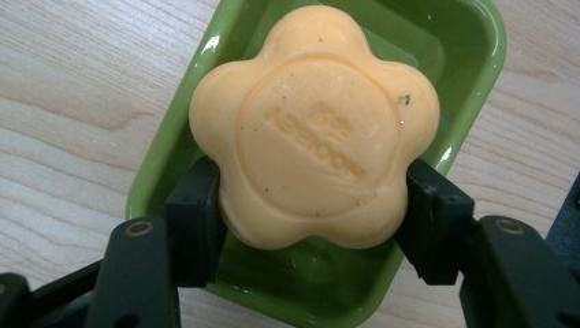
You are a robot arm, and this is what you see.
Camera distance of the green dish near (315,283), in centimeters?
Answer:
12.5 cm or so.
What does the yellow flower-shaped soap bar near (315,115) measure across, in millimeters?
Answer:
It's about 61 mm across.
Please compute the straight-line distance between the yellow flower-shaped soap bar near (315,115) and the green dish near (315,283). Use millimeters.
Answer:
~83 mm
